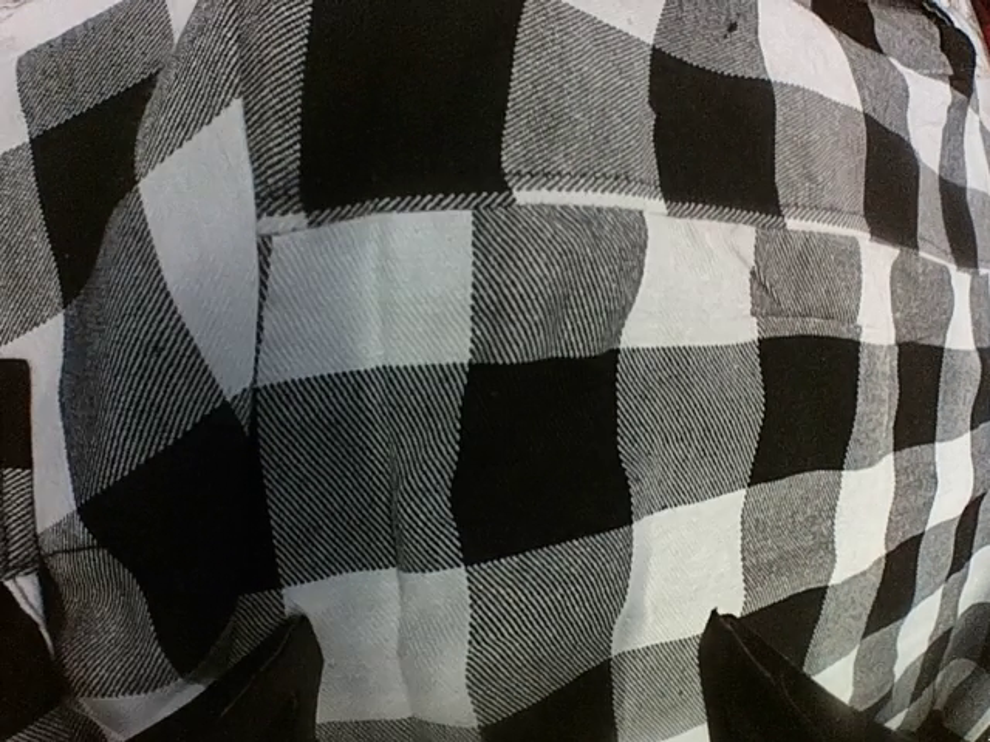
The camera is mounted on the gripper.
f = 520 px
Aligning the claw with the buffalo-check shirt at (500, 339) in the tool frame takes 0.2 cm to the left and 5.2 cm up.
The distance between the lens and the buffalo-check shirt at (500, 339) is 10.3 cm.
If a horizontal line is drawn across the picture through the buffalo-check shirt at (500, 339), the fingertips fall below it.
